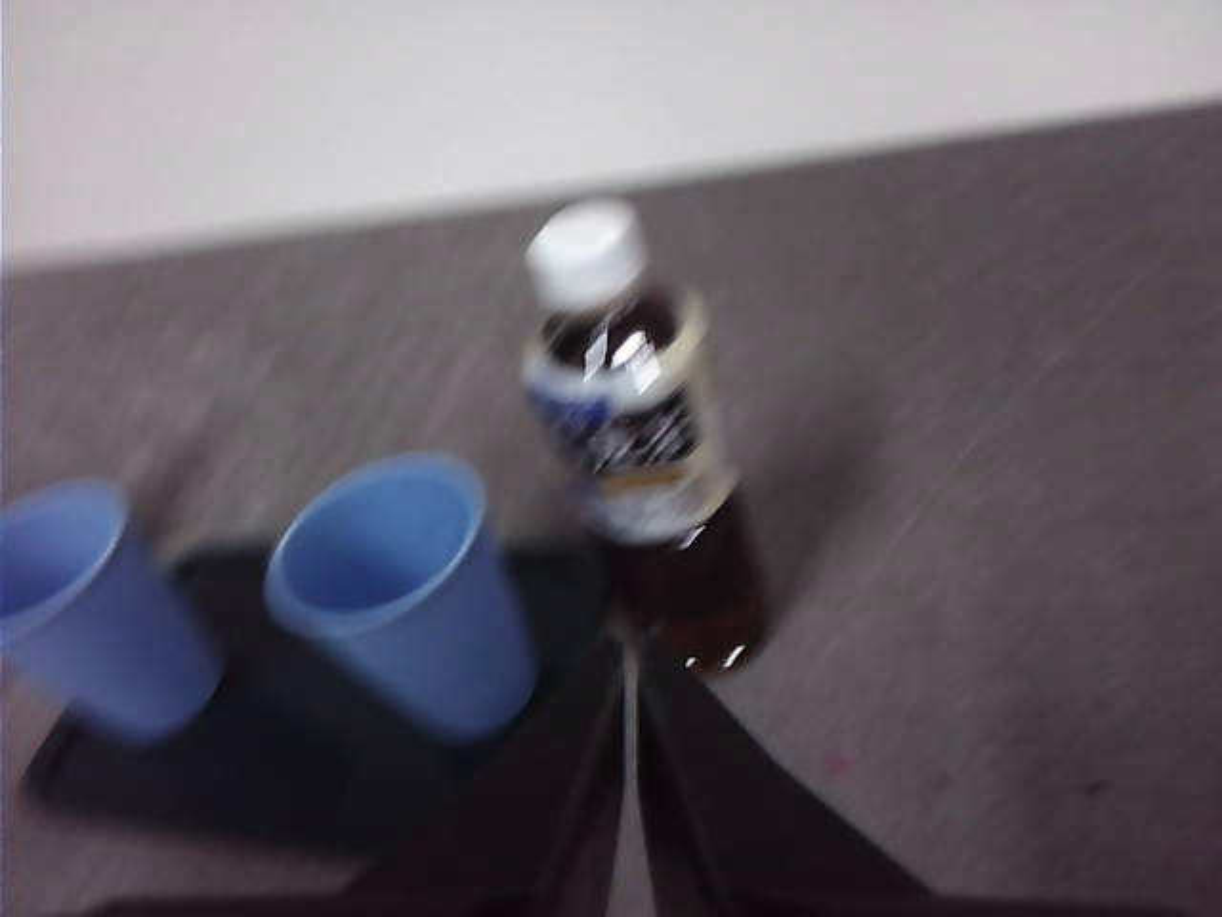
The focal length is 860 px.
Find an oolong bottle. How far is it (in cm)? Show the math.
Pixel: (640, 440)
Endpoints: (562, 456), (718, 422)
Apparent span = √((718 - 562)² + (456 - 422)²) = 160 px
Actual span ≈ 5.2 cm
Distance from the camera = focal length · actual span / apparent span = 860 · 5.2 / 160 = 27.9 cm
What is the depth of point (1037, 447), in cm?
42.5
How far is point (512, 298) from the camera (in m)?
0.641
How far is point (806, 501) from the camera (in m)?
0.434
